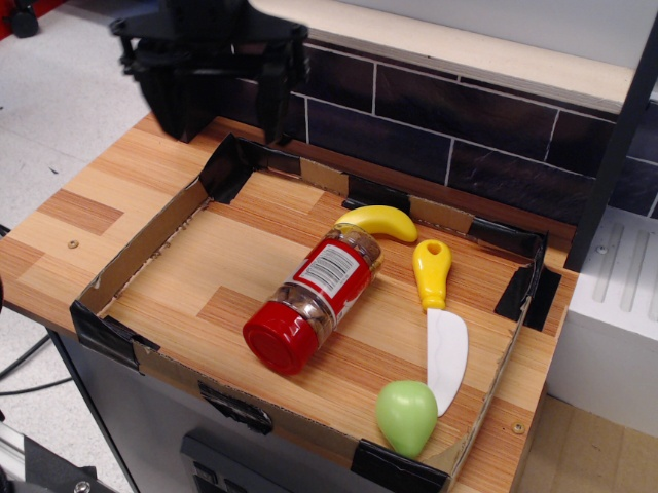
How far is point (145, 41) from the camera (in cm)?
33.2
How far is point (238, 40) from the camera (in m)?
0.310
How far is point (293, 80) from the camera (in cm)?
33.2
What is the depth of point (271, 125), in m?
0.347
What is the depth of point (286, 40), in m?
0.311
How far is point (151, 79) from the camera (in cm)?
33.0
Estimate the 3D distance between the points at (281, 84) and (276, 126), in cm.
3.0
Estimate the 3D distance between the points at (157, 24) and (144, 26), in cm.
0.7
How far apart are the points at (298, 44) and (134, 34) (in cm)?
8.4
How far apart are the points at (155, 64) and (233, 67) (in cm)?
4.2
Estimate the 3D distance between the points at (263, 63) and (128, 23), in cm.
7.3
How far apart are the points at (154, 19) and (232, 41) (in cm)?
4.8
